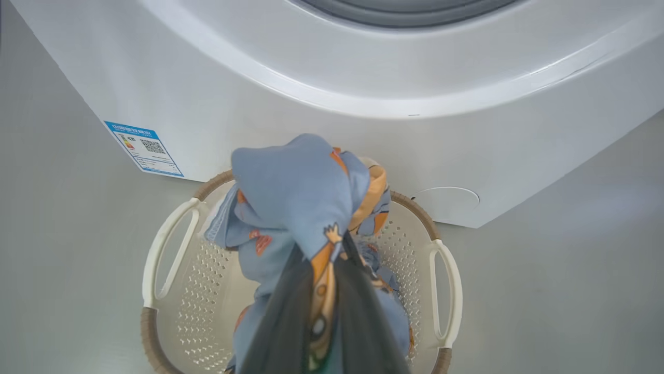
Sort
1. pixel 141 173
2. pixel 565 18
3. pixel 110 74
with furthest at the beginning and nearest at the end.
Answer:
pixel 141 173 → pixel 110 74 → pixel 565 18

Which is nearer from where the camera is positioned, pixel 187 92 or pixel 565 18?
pixel 565 18

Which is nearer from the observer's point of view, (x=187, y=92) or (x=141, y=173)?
(x=187, y=92)

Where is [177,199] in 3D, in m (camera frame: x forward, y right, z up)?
(0.436, -0.267, -0.033)

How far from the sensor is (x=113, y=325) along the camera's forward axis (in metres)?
0.333

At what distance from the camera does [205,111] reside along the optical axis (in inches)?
10.86

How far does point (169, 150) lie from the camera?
347mm

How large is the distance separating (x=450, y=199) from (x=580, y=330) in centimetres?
33.7

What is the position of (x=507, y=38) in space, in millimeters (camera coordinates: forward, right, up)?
(199, 142, 115)

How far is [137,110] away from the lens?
28.3 cm

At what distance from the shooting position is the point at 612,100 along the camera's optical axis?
21.1 cm

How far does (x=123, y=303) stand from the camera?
1.143ft

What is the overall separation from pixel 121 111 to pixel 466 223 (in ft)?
1.759

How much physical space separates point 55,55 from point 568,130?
0.510 m

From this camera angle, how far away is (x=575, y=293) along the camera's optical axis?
447 millimetres

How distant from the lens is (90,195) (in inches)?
16.24

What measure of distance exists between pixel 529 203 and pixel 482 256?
19.8 cm

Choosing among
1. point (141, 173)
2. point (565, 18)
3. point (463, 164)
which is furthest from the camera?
point (141, 173)

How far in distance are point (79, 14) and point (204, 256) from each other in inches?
10.36

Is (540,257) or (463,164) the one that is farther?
(540,257)

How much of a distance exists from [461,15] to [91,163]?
0.592 m

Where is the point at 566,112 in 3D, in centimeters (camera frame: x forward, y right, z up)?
(22.9, 21.9, 6.3)

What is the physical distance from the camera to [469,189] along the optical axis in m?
0.355
